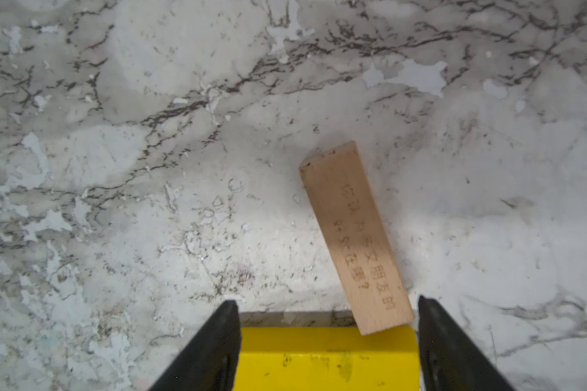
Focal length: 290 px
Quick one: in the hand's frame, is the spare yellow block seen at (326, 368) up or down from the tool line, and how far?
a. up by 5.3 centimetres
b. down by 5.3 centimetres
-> b
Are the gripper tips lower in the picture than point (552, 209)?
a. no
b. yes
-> b
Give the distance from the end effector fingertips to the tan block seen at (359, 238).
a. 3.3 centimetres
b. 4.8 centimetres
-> a
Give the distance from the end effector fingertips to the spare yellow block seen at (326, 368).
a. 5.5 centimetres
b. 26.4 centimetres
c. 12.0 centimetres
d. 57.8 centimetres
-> a
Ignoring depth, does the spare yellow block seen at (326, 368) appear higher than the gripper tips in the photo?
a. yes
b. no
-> b
